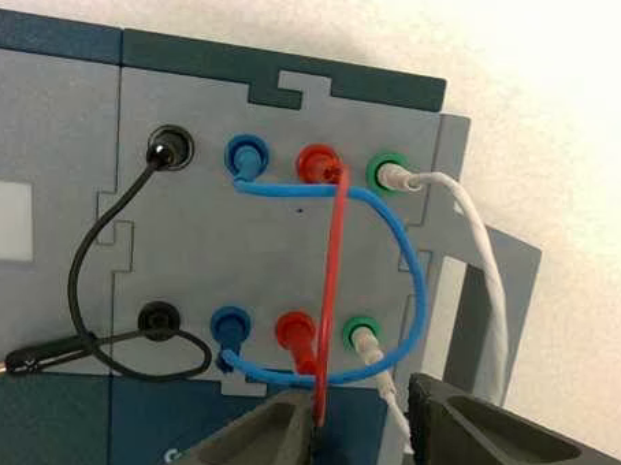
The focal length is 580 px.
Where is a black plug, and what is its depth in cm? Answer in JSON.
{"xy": [168, 144], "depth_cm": 17.3}
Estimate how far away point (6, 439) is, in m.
0.199
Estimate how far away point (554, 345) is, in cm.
32.7
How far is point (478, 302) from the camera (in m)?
0.219
